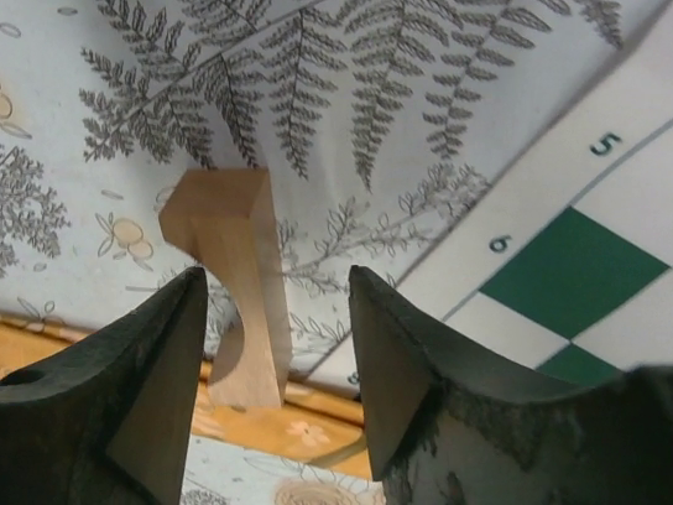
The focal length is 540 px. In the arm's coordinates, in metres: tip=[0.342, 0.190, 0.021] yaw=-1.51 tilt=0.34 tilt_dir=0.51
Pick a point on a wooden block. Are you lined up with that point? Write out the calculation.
Wooden block: pixel (218, 213)
Going straight down, the gripper lands at: (279, 269)
Error right in the picture ~ -0.015 m
Error up in the picture ~ 0.023 m
Picture right, in the arm's axes = (cos(yaw), sin(yaw)) = (cos(-1.51), sin(-1.51)) = (0.061, -0.998)
Picture up, in the arm's axes = (-sin(yaw), cos(yaw)) = (0.998, 0.061)
Move = error right * picture right + error up * picture up = -0.015 * (0.061, -0.998) + 0.023 * (0.998, 0.061) = (0.022, 0.016) m
New position = tip + move = (0.342, 0.190) + (0.022, 0.016) = (0.364, 0.206) m
Length of the move = sqrt(0.022**2 + 0.016**2) = 0.027 m
Lined up (within 0.02 m)? 0.027 >= 0.02, so no
